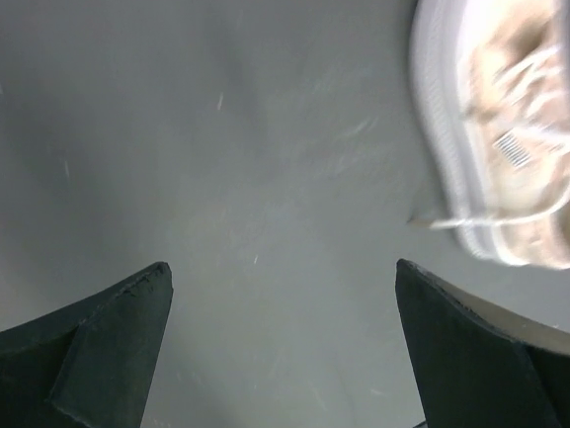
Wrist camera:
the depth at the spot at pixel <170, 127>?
0.248 m
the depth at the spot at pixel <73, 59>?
0.222 m
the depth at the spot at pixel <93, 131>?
0.236 m
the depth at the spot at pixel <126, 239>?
0.261 m
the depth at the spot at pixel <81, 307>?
0.096 m
